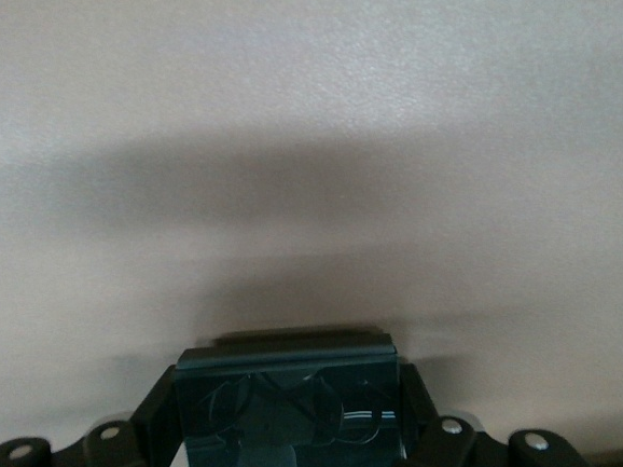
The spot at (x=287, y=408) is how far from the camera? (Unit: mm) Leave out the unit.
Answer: 136
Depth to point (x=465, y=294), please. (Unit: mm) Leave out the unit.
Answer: 144
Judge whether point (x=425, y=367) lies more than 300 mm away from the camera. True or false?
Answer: false
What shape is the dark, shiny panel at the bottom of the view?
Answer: Roughly rectangular
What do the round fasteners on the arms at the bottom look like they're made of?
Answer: Silvery metal
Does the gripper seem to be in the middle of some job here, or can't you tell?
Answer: No clear task visible
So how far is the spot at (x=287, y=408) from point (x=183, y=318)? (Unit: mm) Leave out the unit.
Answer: 48
